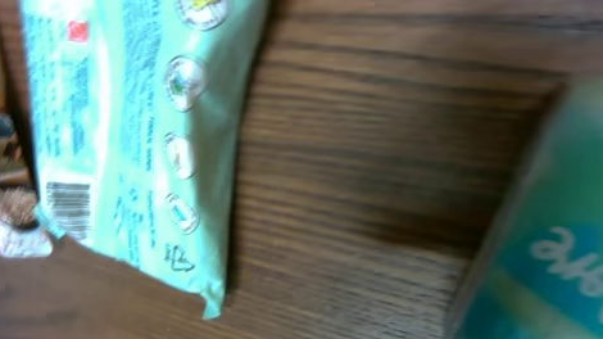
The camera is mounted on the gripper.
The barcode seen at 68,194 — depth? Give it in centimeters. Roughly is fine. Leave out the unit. 14
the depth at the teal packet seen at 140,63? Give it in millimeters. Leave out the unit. 105
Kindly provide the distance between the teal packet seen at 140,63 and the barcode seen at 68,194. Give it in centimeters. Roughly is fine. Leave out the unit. 6
